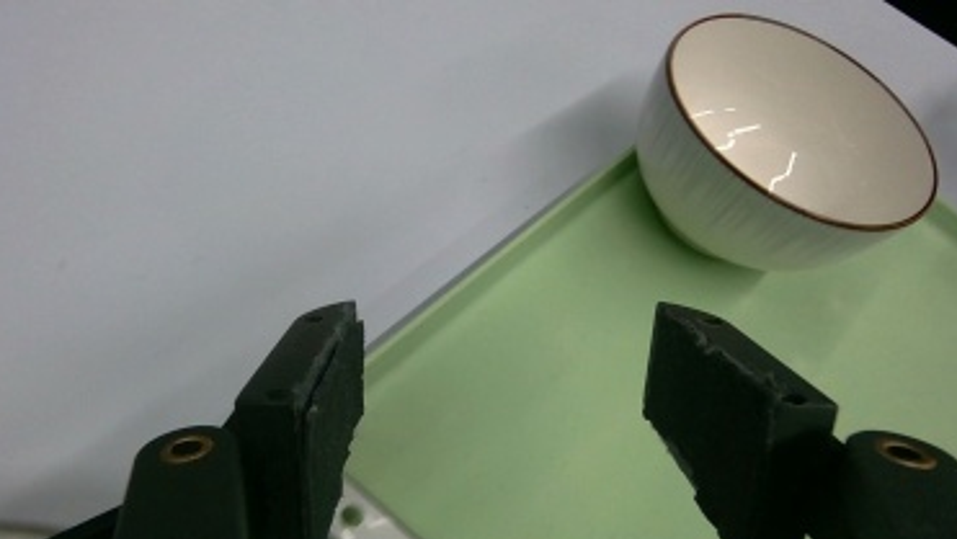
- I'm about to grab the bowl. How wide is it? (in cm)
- Best guess: 11.4 cm.
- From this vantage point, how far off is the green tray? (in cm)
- The depth is 19.8 cm.
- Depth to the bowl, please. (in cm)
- 25.5 cm or so.
